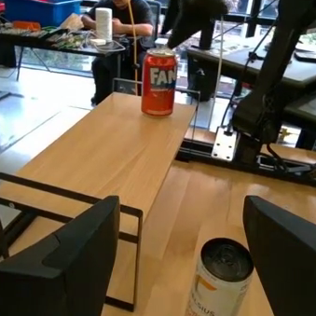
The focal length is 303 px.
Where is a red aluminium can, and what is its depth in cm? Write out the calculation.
Position in the image: (158, 80)
Opposite edges: (157, 116), (160, 48)
Span in pixels = √((160 − 157)² + (116 − 48)²) = 68 px
Real span ≈ 12.8 cm
Depth = focal length × real span ÷ span in pixels = 303 × 12.8 ÷ 68 = 57.0 cm
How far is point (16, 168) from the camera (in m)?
2.074
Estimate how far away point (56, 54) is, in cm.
367.4
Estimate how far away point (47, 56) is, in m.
3.699
